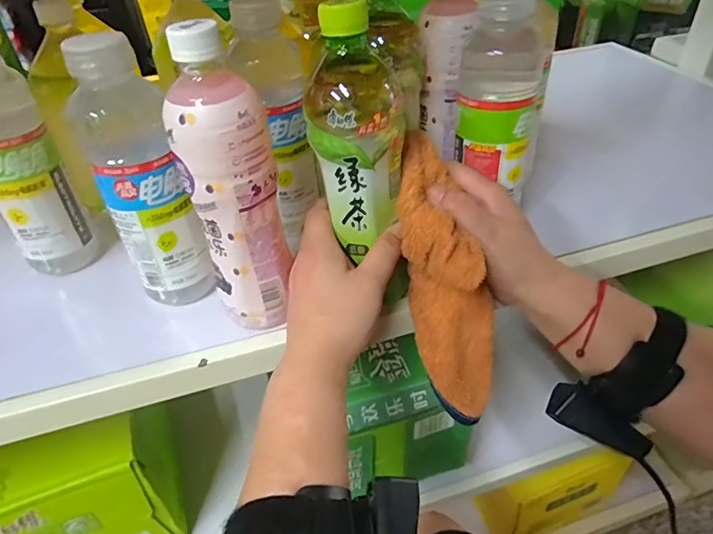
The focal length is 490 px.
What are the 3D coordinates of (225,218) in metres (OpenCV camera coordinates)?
(-0.087, -0.032, 0.322)

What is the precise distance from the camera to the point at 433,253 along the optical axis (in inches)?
13.02

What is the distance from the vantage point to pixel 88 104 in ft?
1.028

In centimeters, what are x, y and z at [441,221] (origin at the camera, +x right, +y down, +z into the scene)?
(5.7, -3.1, 32.5)

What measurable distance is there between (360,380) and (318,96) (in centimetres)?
33.0

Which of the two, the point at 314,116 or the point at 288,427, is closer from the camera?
the point at 288,427

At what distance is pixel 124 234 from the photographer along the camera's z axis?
0.370 meters

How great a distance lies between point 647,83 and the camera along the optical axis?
782 millimetres

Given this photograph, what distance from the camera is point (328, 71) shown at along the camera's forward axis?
31.1 centimetres

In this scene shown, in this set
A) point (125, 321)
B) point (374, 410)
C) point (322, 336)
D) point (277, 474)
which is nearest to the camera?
point (277, 474)

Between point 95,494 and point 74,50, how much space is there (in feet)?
1.362

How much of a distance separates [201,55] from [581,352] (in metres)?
0.322

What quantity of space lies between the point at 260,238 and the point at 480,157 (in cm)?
19.7

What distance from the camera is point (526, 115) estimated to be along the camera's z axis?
37.9 centimetres

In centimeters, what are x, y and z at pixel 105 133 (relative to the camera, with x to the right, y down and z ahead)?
(-16.8, -8.9, 32.7)

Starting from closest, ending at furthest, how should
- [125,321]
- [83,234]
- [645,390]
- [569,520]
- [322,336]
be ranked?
[322,336] < [645,390] < [83,234] < [125,321] < [569,520]

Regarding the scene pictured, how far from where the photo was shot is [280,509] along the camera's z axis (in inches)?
10.17

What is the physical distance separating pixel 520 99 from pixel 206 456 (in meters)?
0.600

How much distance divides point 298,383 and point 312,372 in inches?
0.43

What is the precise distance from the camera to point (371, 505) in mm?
288

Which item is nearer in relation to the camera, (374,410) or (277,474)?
(277,474)

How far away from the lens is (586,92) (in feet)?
2.802

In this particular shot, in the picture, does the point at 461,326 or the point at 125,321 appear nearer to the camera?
the point at 461,326
